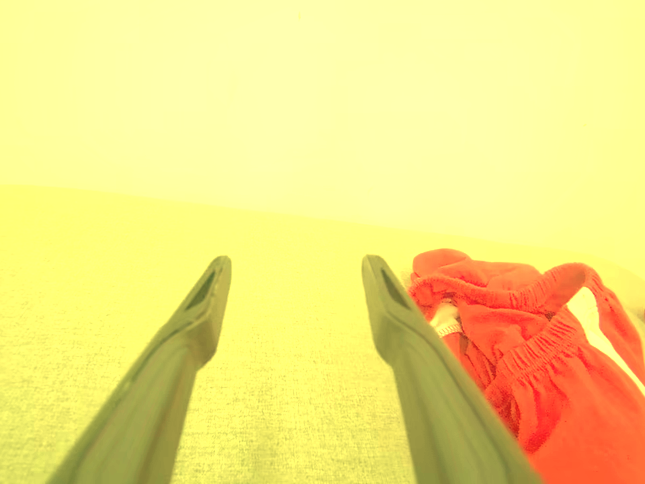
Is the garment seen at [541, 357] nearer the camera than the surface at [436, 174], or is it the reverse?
garment seen at [541, 357]
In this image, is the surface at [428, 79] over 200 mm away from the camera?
yes
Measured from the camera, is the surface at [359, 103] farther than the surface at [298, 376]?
yes
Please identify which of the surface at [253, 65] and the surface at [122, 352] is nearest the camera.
surface at [122, 352]
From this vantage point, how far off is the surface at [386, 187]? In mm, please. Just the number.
645
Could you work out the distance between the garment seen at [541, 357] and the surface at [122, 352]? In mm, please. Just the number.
258
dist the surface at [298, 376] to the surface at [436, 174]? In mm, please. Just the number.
542
